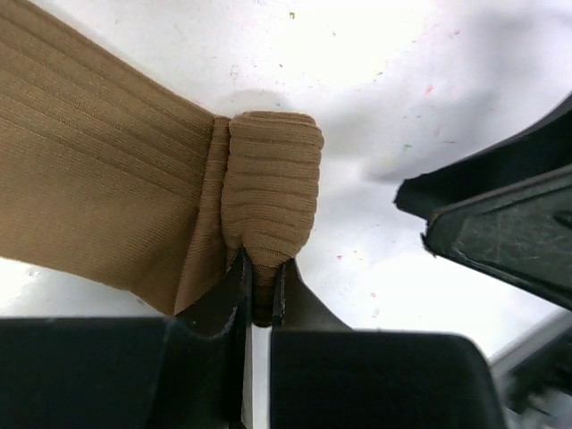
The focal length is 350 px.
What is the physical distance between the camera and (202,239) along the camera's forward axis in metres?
0.14

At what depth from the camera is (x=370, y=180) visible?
0.20 metres

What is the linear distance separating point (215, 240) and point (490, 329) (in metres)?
0.30

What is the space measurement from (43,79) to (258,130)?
73mm

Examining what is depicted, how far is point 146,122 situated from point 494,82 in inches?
9.63

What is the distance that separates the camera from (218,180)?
141 mm

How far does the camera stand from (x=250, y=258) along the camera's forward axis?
0.428 ft

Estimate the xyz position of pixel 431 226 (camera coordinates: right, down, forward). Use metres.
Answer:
(0.045, 0.003, 0.107)

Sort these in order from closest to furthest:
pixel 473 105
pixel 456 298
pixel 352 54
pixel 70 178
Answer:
pixel 70 178 < pixel 352 54 < pixel 473 105 < pixel 456 298

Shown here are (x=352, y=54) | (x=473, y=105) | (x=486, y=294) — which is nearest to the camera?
(x=352, y=54)

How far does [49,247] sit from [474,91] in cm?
26.3

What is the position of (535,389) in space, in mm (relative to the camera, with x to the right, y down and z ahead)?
(288, 198, 397)

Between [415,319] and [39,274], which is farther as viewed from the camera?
[415,319]

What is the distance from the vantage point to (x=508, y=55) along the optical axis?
0.830 feet

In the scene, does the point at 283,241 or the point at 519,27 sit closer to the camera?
the point at 283,241

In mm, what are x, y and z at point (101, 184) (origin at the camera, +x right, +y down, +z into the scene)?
(-67, -12, 127)

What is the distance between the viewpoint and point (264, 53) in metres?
0.15

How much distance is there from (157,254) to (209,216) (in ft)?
0.09

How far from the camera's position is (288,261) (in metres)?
0.13

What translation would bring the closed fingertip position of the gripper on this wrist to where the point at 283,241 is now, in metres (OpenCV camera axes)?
(0.006, -0.008, -0.018)

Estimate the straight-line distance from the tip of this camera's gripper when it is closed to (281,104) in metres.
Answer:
0.07

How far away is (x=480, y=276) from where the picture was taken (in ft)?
0.97

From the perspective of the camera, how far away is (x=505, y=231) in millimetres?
101

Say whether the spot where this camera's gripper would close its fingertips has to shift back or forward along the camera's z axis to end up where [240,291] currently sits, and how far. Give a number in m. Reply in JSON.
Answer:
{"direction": "back", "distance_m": 0.052}

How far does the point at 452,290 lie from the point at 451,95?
14.8cm

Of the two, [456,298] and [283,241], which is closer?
[283,241]

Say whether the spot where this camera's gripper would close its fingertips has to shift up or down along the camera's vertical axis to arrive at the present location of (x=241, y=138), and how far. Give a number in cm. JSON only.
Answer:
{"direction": "up", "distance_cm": 4.8}
